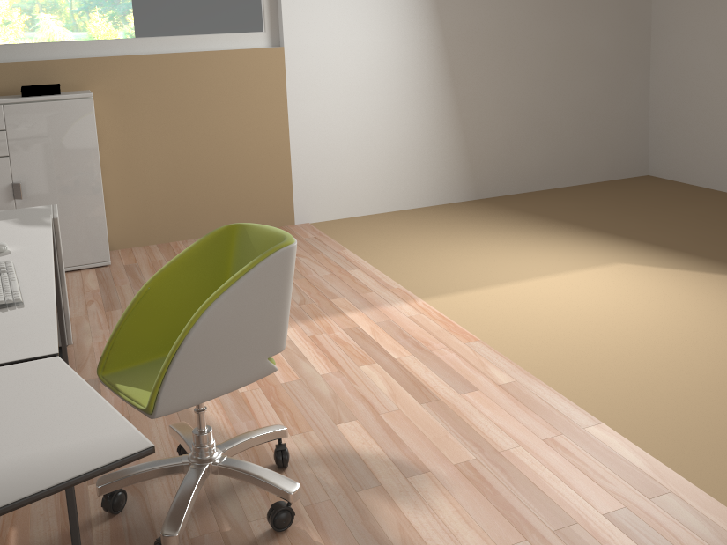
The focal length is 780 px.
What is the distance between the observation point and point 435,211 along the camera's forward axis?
234 inches

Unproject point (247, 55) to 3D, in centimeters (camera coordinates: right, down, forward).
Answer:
(-81, -151, 524)

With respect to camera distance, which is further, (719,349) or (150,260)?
(150,260)

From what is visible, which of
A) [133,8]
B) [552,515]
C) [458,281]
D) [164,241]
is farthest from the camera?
[164,241]

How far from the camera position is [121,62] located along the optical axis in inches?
195

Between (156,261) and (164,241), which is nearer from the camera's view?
(156,261)

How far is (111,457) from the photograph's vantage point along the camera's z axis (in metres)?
1.42

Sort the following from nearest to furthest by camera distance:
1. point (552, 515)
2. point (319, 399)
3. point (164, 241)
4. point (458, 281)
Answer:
point (552, 515), point (319, 399), point (458, 281), point (164, 241)

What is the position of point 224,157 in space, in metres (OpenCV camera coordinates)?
(-0.98, -0.81, 5.39)

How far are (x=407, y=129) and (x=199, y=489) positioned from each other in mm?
4001

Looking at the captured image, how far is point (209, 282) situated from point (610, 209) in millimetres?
4017

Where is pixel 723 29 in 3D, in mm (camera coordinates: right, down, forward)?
(2777, -1865, 5804)

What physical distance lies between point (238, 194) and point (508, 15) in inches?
101

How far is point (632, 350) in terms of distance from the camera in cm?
341

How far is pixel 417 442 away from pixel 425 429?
0.30 ft

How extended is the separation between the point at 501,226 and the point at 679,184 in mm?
2011

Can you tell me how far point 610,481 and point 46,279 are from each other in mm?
1851

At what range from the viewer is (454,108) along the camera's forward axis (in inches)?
235

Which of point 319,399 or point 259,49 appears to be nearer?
point 319,399

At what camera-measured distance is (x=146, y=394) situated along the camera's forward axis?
2.20 meters

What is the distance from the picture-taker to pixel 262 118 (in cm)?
542

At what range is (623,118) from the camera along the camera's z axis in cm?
662

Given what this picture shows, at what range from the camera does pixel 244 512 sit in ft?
8.03
